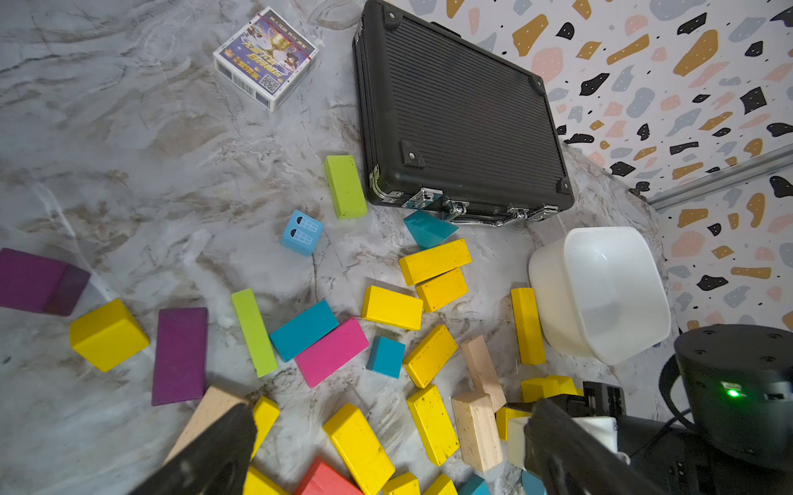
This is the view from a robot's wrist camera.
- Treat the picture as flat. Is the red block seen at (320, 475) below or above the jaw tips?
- Below
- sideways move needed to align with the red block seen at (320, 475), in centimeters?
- 5.5 centimeters to the left
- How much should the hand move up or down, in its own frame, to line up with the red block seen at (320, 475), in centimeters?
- 14.9 centimeters down
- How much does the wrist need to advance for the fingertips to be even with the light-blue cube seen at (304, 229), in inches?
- 6.6 inches
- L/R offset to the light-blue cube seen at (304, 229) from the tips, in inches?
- 3.1 inches to the left
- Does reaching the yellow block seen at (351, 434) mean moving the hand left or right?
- Left
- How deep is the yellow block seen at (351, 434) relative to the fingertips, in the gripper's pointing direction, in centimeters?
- 7.4 centimeters
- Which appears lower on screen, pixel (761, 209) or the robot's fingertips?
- The robot's fingertips
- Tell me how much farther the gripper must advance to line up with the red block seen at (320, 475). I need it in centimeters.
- 5.8 centimeters
